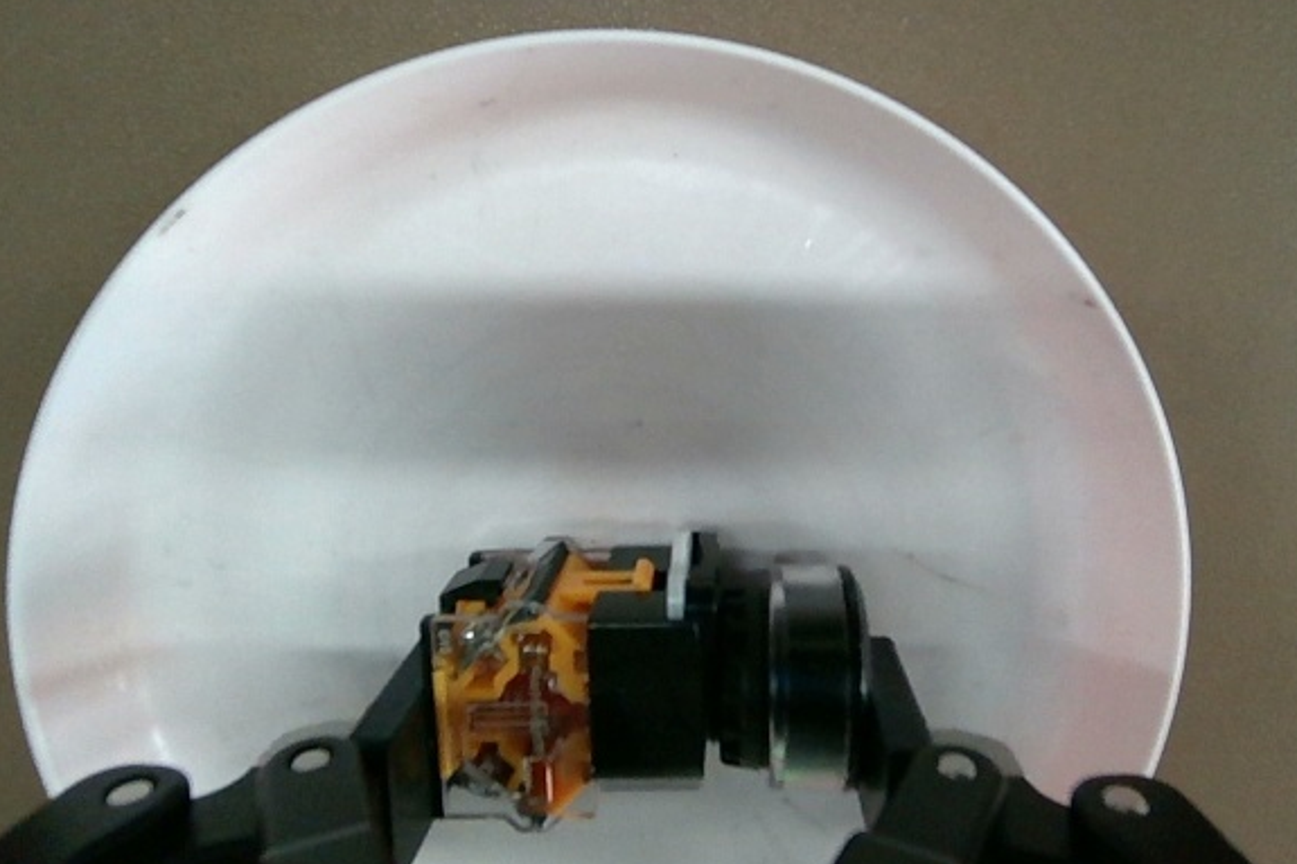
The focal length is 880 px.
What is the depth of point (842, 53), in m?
0.15
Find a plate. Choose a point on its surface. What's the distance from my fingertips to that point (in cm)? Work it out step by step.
Where the fingertips would meet: at (665, 675), depth: about 16.4 cm
Plate: at (605, 285), depth: about 14.5 cm
Forward = object depth - fingertip depth = 14.5 - 16.4 = -1.9 cm
Right of the fingertips: about -0.9 cm
Down from the fingertips: about -7.2 cm
Total distance = sqrt(forward^2 + right^2 + down^2) = sqrt((-1.9)^2 + (-0.9)^2 + (-7.2)^2) = 7.5 cm
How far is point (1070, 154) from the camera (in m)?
0.15
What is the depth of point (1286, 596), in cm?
16.5
